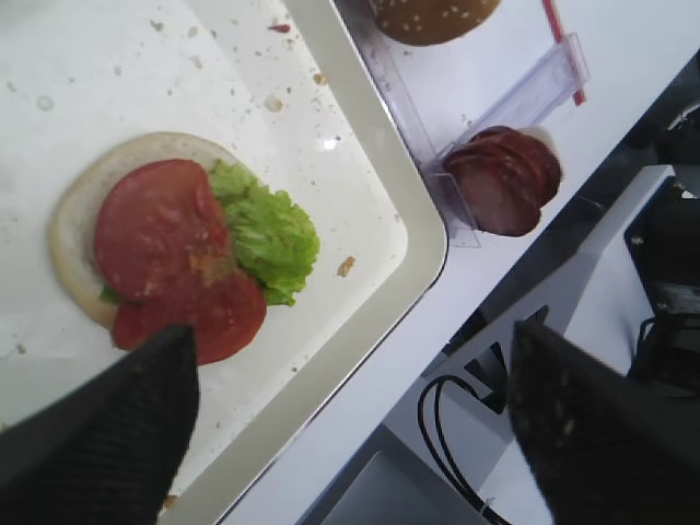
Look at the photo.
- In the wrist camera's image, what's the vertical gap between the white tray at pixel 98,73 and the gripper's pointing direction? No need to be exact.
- up by 0.05 metres
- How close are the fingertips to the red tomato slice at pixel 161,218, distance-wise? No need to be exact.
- ~0.11 metres
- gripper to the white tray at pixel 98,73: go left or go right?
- left
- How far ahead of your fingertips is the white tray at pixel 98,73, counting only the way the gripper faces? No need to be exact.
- ~0.12 metres
